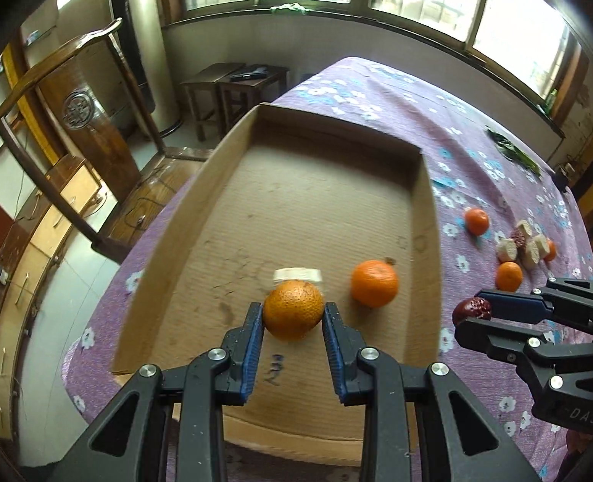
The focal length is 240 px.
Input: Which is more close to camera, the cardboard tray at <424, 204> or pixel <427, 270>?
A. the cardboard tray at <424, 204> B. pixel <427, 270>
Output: B.
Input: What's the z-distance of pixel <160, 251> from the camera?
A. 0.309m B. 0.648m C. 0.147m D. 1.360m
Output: C.
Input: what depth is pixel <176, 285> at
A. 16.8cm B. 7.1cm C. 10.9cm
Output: A.
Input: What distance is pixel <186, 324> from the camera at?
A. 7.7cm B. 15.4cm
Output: B.
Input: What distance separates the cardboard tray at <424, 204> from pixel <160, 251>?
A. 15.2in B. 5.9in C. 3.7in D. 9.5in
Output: D.
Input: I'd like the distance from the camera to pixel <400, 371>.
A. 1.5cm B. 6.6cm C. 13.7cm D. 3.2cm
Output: B.
